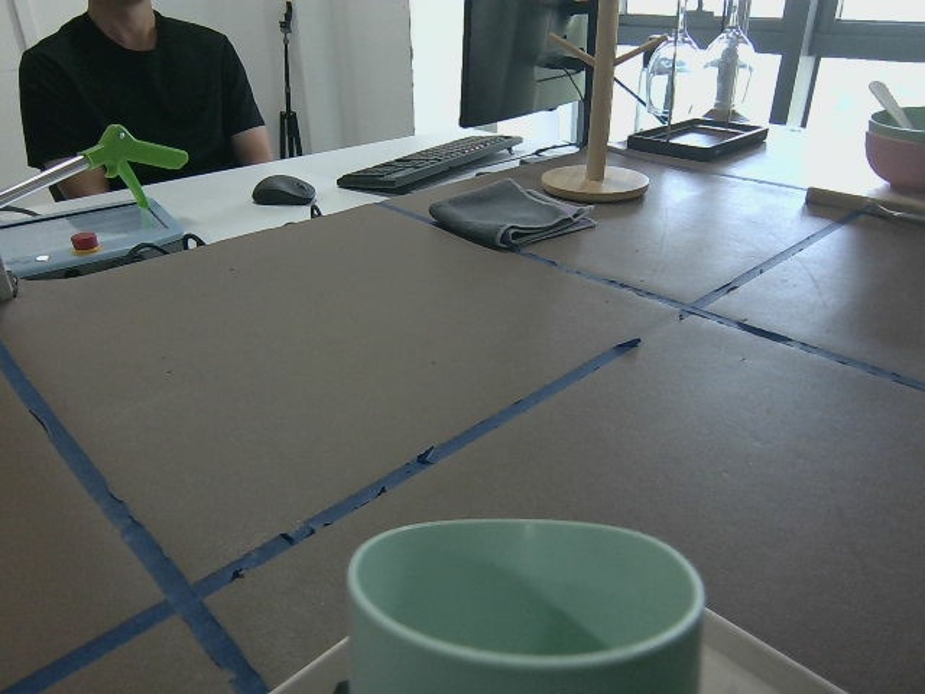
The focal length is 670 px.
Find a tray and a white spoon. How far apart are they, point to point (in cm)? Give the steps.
Tray: at (698, 138), depth ≈ 101.6 cm
White spoon: at (878, 87), depth ≈ 76.7 cm
Gap in the image plane ≈ 12.1 cm
Depth gap = 101.6 - 76.7 = 24.9 cm
Straight-line distance = √(gap in the image plane² + depth gap²) = √(12.1² + 24.9²) = 27.7 cm
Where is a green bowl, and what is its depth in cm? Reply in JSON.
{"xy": [882, 123], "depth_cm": 76.6}
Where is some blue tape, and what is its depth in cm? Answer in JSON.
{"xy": [168, 577], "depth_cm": 28.3}
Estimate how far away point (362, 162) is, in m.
1.369
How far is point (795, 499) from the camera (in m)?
0.321
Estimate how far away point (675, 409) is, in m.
0.390
